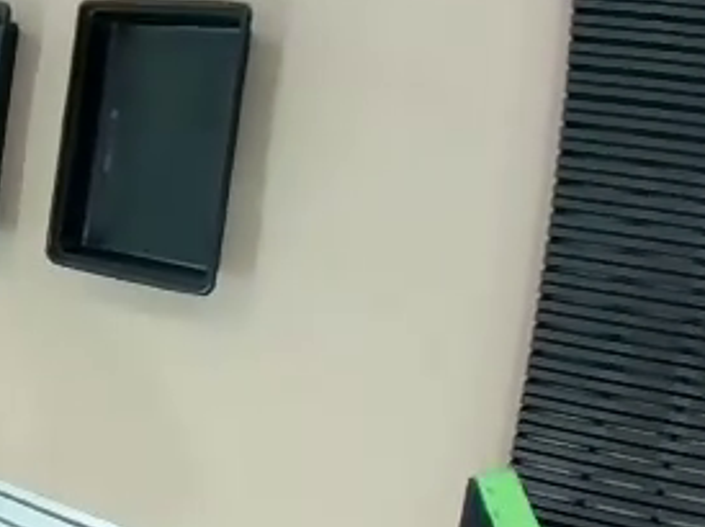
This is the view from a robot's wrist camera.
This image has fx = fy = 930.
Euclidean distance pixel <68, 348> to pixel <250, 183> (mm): 196
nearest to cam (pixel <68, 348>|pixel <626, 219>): pixel <626, 219>
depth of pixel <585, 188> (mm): 499
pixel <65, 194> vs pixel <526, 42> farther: pixel <65, 194>
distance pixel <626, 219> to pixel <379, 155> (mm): 158
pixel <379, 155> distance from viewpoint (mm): 565
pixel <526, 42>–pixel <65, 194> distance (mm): 330
